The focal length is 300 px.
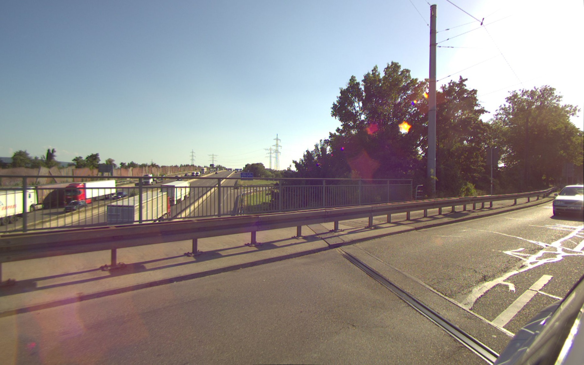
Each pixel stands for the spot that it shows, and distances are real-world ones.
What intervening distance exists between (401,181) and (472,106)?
48.0ft

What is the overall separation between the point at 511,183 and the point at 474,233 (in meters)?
34.1

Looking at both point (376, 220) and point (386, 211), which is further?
point (376, 220)

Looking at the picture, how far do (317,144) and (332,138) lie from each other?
4117mm

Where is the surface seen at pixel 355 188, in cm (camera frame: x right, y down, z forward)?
(379, 51, 1707)

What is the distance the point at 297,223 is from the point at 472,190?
22.5 meters

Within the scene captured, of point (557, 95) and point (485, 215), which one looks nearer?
point (485, 215)

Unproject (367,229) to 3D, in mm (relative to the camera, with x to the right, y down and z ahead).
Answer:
(2246, 1384, 8544)

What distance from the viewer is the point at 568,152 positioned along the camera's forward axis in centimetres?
5292

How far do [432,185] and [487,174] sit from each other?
1396 centimetres

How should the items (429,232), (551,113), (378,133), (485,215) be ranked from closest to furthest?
(429,232) → (485,215) → (378,133) → (551,113)

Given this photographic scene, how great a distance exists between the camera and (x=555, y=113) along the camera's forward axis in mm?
47327

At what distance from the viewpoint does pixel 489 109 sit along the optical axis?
2687 centimetres

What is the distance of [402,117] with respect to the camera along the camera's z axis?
23.6 m

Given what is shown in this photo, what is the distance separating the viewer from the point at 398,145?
68.6 ft

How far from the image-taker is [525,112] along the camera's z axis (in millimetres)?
50763

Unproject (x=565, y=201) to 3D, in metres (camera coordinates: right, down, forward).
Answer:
(12.68, 0.97, 13.80)

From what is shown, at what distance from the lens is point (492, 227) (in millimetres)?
10021

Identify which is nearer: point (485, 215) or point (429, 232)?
point (429, 232)

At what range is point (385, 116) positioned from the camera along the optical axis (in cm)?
2479

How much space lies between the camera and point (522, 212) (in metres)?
14.8

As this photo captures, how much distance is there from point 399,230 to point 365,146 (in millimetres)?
14203

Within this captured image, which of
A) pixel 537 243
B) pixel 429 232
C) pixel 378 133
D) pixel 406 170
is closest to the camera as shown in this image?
pixel 537 243
